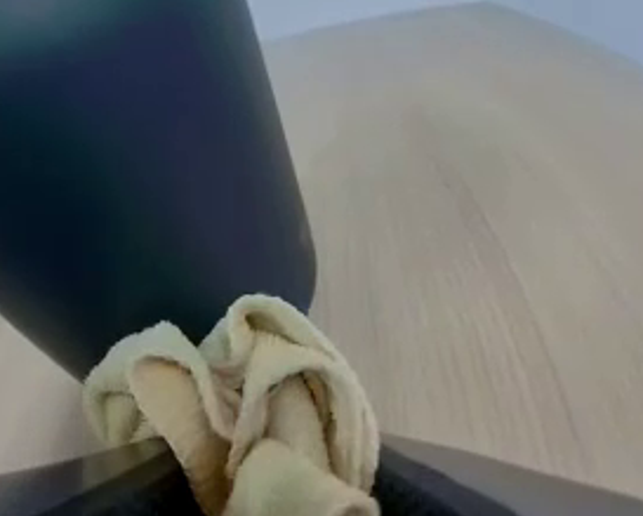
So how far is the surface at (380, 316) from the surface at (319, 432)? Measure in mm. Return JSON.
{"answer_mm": 88}

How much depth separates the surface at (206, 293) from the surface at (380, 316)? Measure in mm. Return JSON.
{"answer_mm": 66}

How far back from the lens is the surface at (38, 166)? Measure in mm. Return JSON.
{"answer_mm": 63}

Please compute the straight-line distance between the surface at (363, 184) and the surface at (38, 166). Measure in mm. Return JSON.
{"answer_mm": 221}

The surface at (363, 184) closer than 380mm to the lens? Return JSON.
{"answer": true}

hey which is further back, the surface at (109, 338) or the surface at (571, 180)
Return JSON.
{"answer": "surface at (571, 180)"}

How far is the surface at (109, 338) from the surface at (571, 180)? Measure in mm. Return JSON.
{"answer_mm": 277}

